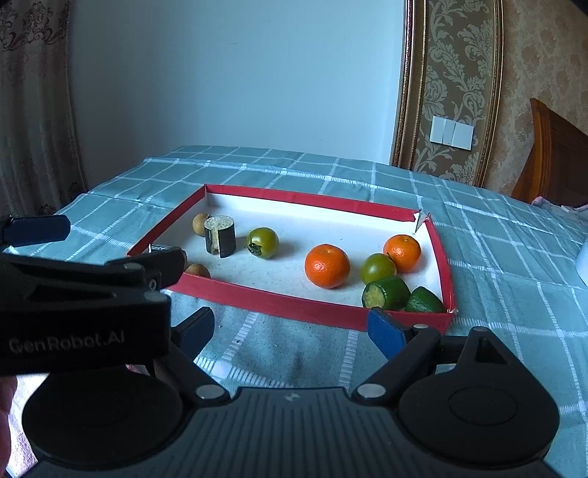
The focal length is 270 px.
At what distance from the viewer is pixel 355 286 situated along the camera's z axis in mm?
273

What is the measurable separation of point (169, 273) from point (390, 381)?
103 millimetres

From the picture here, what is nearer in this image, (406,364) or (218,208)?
(406,364)

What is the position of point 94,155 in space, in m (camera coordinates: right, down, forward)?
(-0.813, -0.370, 0.881)

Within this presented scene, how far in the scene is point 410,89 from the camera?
2.257ft

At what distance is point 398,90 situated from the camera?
0.709 m

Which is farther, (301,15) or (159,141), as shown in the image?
(159,141)

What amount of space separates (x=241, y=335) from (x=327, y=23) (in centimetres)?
90.5

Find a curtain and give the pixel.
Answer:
(33, 99)

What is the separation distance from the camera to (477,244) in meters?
0.353

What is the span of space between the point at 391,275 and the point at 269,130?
0.759 meters

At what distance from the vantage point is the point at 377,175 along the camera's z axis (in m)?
0.571

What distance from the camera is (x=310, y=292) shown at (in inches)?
10.37

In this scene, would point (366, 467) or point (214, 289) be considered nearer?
point (366, 467)

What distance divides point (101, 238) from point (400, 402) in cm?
40.7

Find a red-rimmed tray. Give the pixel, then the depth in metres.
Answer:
(279, 300), 0.217 metres

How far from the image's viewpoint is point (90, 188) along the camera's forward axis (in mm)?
954

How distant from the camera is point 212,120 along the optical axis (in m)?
0.849

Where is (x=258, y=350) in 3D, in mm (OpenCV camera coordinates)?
(-26, 84, 207)
